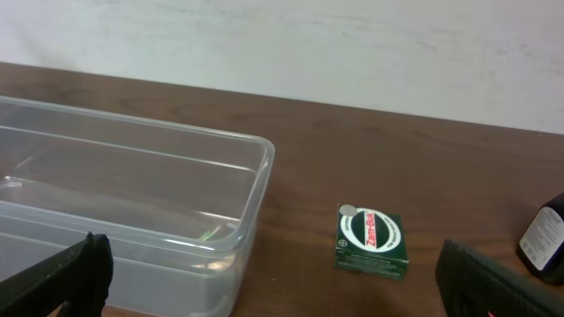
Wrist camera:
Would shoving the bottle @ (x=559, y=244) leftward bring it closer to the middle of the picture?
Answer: Yes
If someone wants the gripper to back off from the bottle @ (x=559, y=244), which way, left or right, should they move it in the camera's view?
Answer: Left
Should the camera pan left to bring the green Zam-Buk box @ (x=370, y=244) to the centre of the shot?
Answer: No
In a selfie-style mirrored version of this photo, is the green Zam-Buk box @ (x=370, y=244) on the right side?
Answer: No
